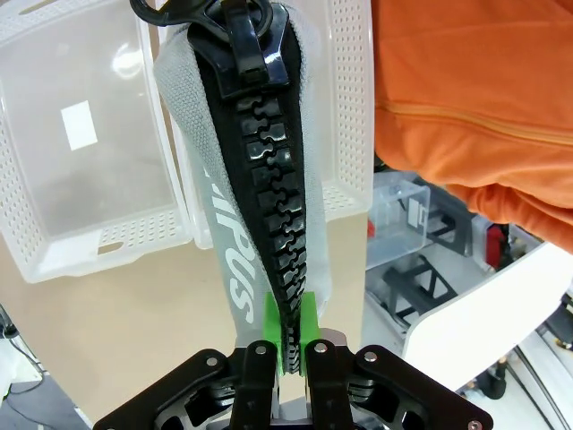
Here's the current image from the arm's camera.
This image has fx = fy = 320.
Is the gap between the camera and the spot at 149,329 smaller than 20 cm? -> No
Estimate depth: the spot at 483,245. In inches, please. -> 53.7 in.
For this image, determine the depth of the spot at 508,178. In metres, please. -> The camera is 0.321 m from the spot at 508,178.
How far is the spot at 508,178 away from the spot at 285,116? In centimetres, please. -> Roughly 34.8 cm.
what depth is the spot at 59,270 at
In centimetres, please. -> Close to 29.7 cm.
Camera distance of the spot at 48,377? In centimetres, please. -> The camera is 138.1 cm from the spot at 48,377.
